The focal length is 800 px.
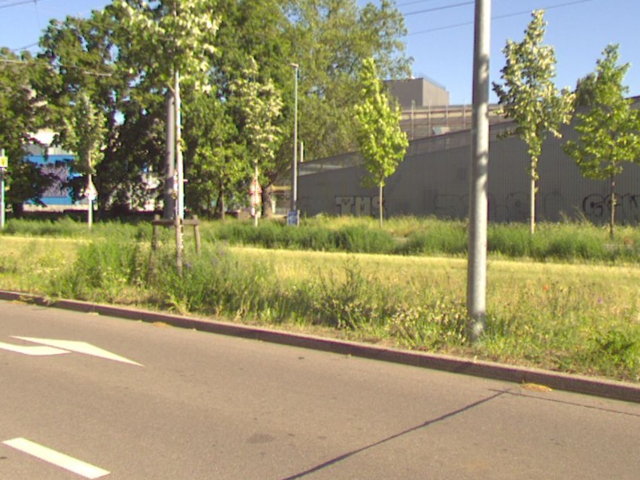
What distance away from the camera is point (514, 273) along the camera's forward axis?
14.2 meters

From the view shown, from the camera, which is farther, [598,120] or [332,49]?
[332,49]

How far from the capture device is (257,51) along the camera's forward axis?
176 ft

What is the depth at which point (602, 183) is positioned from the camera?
38699mm

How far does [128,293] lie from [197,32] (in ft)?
12.4

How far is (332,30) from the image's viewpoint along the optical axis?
6919cm

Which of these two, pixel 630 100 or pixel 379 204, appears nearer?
pixel 630 100

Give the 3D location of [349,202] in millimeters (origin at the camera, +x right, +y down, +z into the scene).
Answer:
(1930, -2344, 51043)

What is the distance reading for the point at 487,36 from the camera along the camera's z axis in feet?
23.5

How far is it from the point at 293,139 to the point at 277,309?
55.7 meters

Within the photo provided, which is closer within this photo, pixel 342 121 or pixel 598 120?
pixel 598 120

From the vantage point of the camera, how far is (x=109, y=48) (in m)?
65.2

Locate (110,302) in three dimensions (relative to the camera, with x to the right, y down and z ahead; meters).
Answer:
(-2.70, 0.78, 10.43)

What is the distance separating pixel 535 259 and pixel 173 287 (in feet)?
32.6

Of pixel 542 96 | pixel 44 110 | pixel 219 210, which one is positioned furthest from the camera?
pixel 44 110

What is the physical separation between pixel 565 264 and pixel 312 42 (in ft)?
146

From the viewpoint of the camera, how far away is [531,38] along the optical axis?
19.9 m

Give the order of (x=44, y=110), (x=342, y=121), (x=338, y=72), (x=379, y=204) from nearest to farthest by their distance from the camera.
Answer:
(x=379, y=204), (x=44, y=110), (x=342, y=121), (x=338, y=72)

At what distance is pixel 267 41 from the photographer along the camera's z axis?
172ft

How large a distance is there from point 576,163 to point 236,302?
3331cm

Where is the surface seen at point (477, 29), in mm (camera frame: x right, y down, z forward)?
(1438, -1862, 7137)

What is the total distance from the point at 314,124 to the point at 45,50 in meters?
21.5

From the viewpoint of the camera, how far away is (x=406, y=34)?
64.4m
